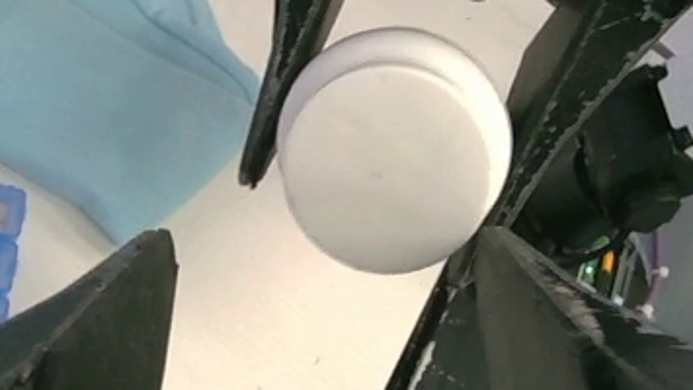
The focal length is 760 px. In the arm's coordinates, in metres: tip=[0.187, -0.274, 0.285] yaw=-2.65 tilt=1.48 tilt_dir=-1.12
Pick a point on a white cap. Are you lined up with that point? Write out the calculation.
White cap: pixel (393, 123)
Where the gripper would land, going straight down: (321, 239)
Error right in the picture ≈ 0.004 m
Error up in the picture ≈ 0.015 m
Picture right, in the arm's axes = (cos(yaw), sin(yaw)) = (cos(-2.65), sin(-2.65)) = (-0.882, -0.472)
Picture up, in the arm's axes = (-sin(yaw), cos(yaw)) = (0.472, -0.882)
Move = error right × picture right + error up × picture up = 0.004 × (-0.882, -0.472) + 0.015 × (0.472, -0.882) = (0.004, -0.015) m
Goal = tip + move = (0.187, -0.274) + (0.004, -0.015) = (0.191, -0.289) m
Distance to move = √(0.004² + (-0.015)²) = 0.016 m
Lined up (within 0.02 m)? 0.016 < 0.02, so yes
